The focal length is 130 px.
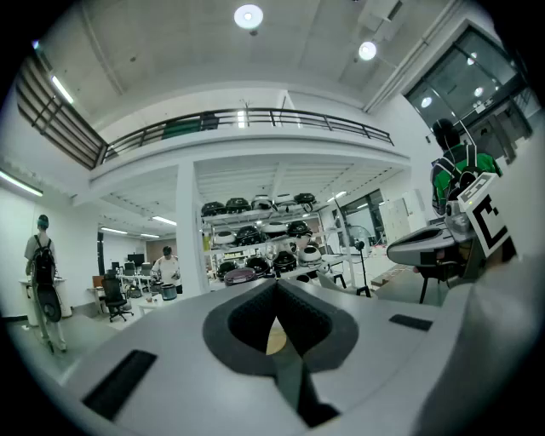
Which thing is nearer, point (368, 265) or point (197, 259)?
point (197, 259)

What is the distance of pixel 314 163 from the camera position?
103.43 inches

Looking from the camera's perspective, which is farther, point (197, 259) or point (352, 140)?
point (352, 140)

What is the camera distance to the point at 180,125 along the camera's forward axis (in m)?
1.805

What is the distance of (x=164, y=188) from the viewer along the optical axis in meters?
2.212

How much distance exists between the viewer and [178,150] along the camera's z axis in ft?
4.903

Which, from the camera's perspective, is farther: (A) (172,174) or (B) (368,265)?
(B) (368,265)

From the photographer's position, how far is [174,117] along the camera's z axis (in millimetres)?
1752

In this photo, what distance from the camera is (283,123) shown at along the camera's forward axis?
2.294 m

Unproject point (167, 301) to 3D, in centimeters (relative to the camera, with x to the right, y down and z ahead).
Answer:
(-157.4, 126.9, 136.5)

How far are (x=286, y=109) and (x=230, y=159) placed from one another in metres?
1.793

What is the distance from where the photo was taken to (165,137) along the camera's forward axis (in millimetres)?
1703

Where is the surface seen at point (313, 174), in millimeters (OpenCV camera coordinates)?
(998, -1056, 3054)

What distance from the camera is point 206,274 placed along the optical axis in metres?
1.354

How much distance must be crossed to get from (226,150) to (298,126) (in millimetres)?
1660

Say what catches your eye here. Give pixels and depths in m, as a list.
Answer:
- cooker (239, 275): 0.889 m

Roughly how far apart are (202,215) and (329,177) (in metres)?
3.286

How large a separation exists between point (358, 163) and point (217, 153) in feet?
8.586
